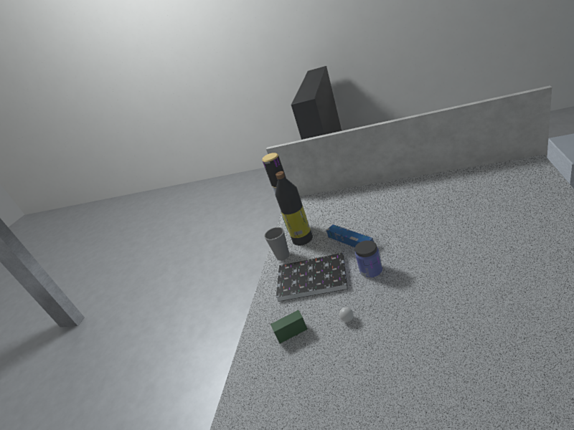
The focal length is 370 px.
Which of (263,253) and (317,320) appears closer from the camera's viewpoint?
(317,320)

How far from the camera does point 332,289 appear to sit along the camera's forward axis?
1234mm

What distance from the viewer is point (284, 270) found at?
1.37 metres

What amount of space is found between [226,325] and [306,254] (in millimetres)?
1003

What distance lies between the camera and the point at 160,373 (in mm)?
2049

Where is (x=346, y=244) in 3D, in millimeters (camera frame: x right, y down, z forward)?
(227, 110, 1418)

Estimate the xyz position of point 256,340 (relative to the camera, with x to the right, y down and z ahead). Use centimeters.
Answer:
(-9.5, 39.2, 116.3)

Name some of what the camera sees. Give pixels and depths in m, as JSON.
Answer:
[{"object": "block", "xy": [289, 326], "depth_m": 1.109}, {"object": "ball", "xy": [346, 314], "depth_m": 1.094}, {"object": "book", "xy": [311, 277], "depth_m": 1.293}, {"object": "bottle", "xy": [293, 211], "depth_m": 1.416}]

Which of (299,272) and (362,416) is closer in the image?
(362,416)

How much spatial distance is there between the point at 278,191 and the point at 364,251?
39.7 cm

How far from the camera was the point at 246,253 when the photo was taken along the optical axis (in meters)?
2.75

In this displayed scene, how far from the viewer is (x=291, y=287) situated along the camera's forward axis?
128.4 centimetres

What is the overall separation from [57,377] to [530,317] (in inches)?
98.53

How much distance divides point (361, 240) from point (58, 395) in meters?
2.00

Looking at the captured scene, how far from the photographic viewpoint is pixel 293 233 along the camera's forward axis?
147.7cm

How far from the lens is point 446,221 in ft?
4.46

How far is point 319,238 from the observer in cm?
150.6
